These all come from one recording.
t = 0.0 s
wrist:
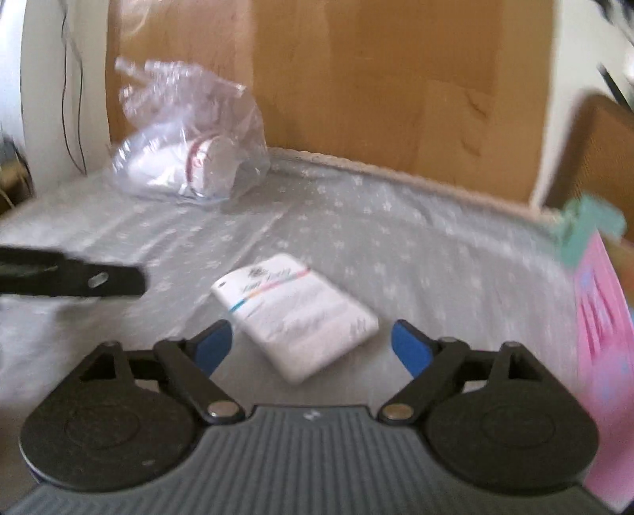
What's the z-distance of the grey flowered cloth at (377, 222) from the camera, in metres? Around 0.34 metres.
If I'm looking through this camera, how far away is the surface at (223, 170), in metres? Around 0.32 metres.
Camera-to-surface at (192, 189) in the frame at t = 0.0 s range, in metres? Around 0.32 metres.
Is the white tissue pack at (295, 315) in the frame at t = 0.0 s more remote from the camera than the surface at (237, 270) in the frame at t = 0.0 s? No.
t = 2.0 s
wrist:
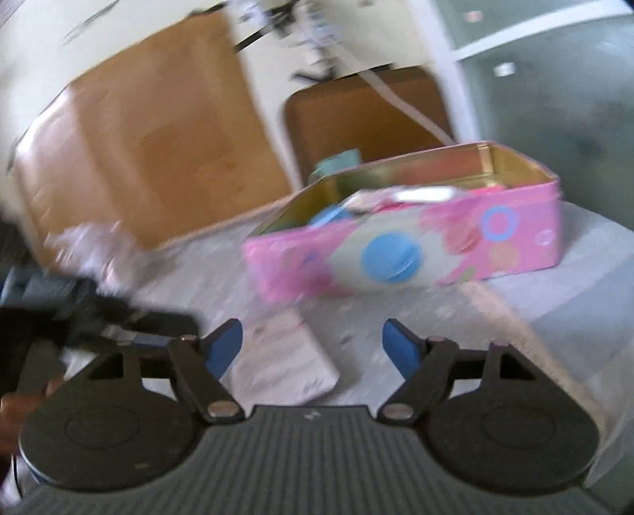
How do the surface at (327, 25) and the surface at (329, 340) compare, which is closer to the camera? The surface at (329, 340).
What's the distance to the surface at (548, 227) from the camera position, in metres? Around 0.18 metres.
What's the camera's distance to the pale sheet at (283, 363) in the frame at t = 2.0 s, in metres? Around 0.21 metres.
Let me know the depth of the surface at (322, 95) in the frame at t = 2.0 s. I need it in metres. Around 0.54 metres.
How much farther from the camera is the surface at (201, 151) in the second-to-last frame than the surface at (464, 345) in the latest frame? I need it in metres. 0.16 metres.
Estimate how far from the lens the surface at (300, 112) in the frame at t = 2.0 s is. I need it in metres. Around 0.55 metres.
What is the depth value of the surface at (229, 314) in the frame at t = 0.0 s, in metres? Around 0.19 metres.
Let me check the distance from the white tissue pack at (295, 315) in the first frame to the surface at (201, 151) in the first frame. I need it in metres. Around 0.24 metres.
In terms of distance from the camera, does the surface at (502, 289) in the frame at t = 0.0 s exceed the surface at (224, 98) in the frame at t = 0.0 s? No.
